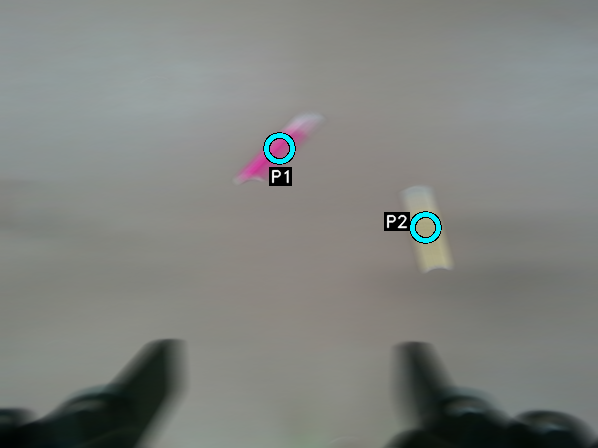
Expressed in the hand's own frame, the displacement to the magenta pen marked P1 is 1.7 inches left, 4.2 inches up and 16.2 inches forward.
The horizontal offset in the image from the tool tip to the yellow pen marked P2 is 6.9 inches right.
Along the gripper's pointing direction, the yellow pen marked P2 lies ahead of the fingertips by 16.3 inches.
